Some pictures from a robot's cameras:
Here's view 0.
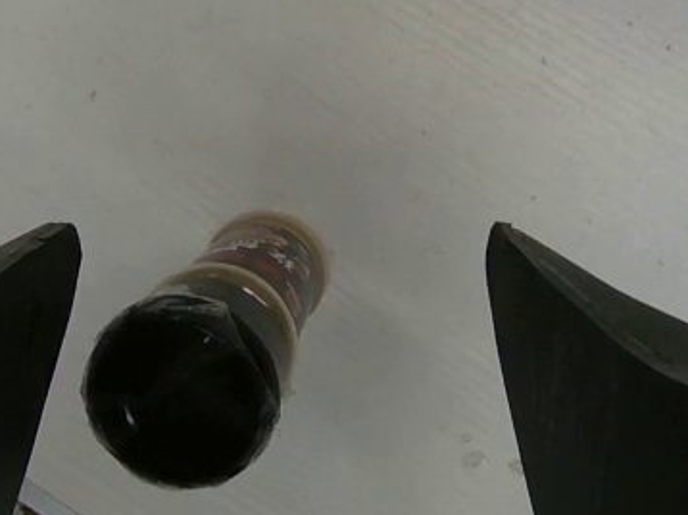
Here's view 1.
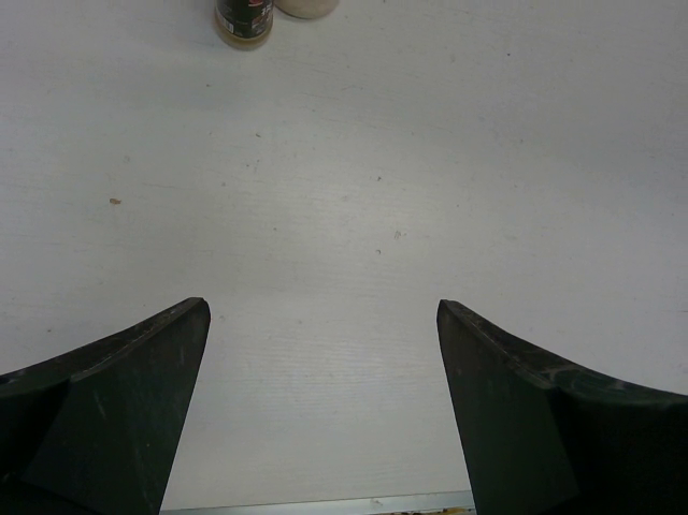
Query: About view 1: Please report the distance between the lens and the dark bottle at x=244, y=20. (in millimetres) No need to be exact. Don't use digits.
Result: two hundred sixty-four millimetres
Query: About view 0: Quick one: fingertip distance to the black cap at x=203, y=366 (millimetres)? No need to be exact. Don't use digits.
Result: twenty-eight millimetres
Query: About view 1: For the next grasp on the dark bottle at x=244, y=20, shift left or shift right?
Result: left
